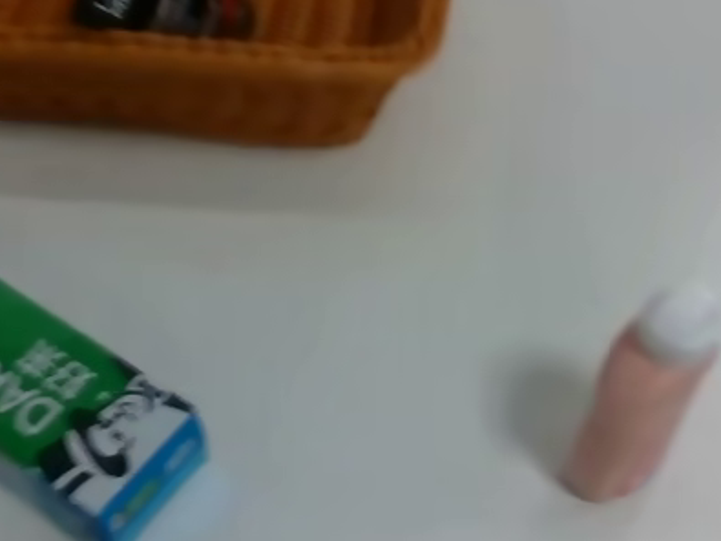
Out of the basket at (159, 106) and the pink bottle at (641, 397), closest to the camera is the pink bottle.
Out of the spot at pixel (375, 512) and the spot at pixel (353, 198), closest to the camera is the spot at pixel (375, 512).
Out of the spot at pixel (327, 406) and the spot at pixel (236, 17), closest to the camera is the spot at pixel (327, 406).
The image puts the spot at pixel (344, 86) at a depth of fifty-one centimetres.
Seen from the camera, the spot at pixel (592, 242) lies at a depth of fifty-four centimetres.
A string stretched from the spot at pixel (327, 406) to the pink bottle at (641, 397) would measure fifteen centimetres.
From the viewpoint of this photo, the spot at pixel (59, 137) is fifty-nine centimetres away.
